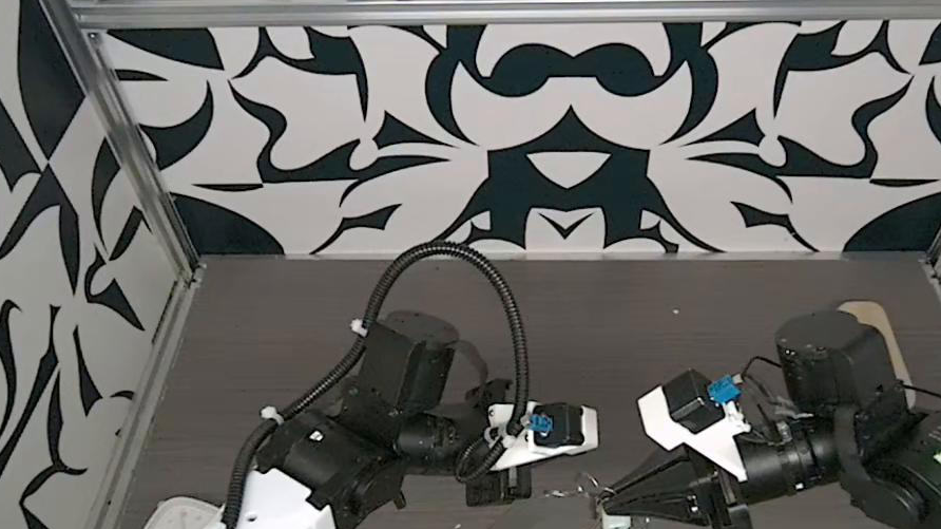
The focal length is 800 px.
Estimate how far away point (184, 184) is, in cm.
116.3
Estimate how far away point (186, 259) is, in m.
1.239
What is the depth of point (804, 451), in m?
0.561
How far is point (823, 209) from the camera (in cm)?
120.7
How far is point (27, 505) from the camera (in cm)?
89.7
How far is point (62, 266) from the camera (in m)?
0.966
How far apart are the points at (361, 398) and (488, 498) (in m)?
0.140
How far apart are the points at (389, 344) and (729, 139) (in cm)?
72.2
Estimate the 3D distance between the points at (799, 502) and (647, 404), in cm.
14.3
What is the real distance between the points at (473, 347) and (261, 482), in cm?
17.6
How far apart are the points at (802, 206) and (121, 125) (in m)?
0.964
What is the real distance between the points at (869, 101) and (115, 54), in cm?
97.8
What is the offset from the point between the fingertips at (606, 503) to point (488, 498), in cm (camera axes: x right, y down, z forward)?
-9.1, 0.4, 3.7
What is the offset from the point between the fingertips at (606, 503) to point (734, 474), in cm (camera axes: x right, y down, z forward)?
8.5, -3.1, -5.4
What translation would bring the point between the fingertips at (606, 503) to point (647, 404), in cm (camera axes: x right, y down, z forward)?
2.1, -8.1, -7.1
